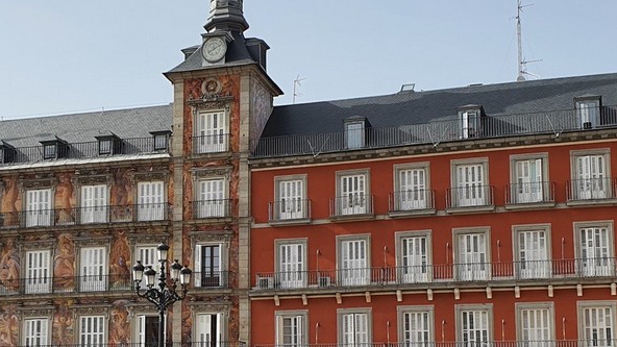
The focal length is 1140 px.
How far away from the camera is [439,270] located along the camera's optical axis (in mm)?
47053

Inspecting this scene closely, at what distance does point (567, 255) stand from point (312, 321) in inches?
417

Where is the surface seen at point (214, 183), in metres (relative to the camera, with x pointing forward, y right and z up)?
(50.34, -4.18, -0.46)

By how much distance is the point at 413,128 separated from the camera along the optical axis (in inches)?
1963

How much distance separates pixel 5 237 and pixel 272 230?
13.0m

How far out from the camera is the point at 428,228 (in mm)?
47622

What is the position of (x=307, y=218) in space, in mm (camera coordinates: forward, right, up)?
(48897, -41, -1921)

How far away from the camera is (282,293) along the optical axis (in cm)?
4816

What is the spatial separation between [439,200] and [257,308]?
8913 mm

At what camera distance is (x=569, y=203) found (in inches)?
1815

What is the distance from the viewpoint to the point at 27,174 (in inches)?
2085

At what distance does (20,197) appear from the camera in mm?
52848

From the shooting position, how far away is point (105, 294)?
50.4 m

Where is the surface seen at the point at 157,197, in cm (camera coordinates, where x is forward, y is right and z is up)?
(5100, -678, -107)

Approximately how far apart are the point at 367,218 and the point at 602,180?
934cm

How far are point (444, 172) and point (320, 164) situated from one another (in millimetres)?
5266

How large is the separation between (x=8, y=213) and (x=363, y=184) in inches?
666

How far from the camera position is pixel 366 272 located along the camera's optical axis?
47.8m
